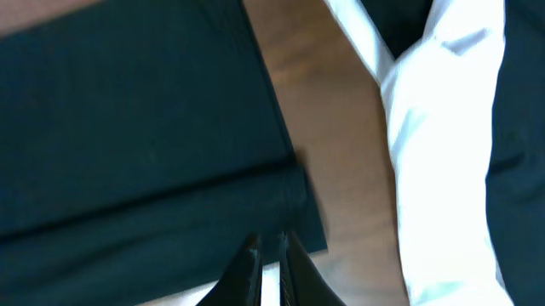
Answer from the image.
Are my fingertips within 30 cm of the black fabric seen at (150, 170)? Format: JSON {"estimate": true}
